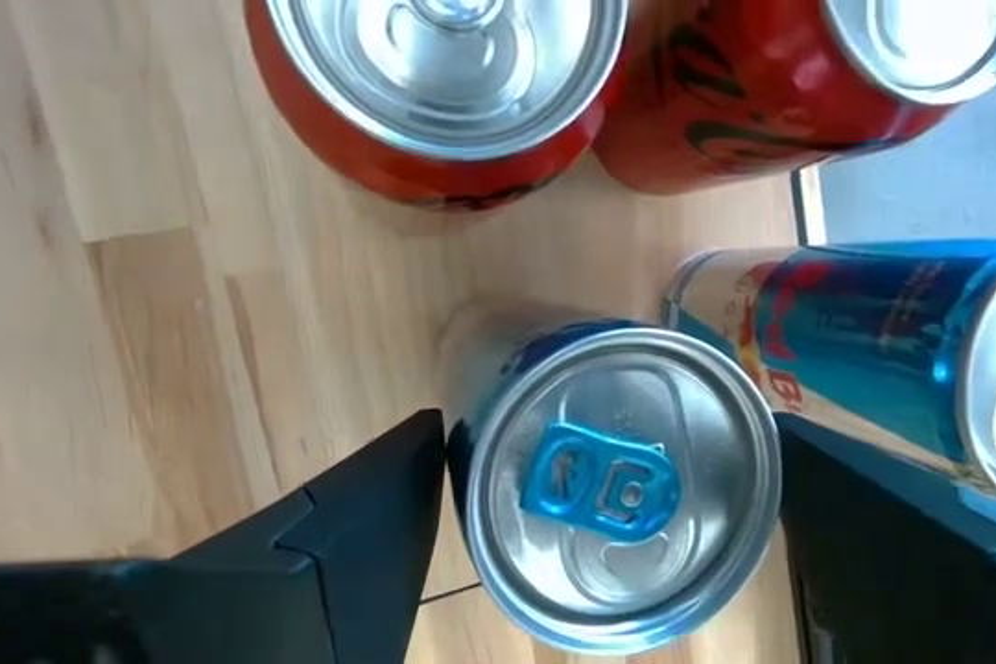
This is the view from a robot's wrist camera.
Placing cropped thumbnails of the blue can near (950, 347) and the red cola can near (775, 85) side by side in their original left-to-right order, which would be at the left end, the blue can near (950, 347) or the red cola can near (775, 85)?
A) the blue can
B) the red cola can
Answer:
B) the red cola can
Putting the red cola can near (775, 85) and the blue can near (950, 347) in a lunchbox without changing their sideways order in the image, on which side does the blue can near (950, 347) end up: right or left?
A) left
B) right
Answer:
B) right
